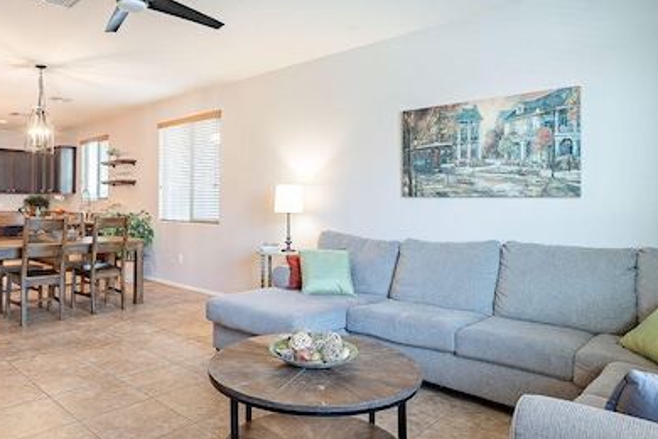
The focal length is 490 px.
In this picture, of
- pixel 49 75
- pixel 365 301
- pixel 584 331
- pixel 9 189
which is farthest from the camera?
pixel 9 189

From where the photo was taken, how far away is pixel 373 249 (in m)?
4.15

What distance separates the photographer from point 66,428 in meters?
2.53

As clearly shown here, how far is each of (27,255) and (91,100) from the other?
2.87m

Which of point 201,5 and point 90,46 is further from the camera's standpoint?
point 90,46

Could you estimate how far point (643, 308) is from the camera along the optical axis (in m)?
2.97

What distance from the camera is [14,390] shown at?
9.69 ft

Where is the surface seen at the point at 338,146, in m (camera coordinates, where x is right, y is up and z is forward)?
(0.07, 0.71, 4.70)

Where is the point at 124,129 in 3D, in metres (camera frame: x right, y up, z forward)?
(-3.36, 1.48, 7.63)

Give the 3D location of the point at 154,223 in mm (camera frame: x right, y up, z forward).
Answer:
(-2614, -55, 7061)

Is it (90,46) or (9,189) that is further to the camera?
(9,189)

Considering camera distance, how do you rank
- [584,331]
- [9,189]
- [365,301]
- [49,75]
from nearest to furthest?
[584,331], [365,301], [49,75], [9,189]

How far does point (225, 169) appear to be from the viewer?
585 cm

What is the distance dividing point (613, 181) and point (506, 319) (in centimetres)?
110

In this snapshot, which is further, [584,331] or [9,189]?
[9,189]

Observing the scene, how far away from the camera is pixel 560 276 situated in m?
3.24

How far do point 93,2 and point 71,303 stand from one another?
11.2ft

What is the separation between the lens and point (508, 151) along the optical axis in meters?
3.68

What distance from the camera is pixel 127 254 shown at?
18.8 feet

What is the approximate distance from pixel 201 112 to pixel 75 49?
199cm

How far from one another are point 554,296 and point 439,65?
6.43 ft

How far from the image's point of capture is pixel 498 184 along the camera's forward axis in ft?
12.2

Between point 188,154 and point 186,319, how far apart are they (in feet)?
8.31
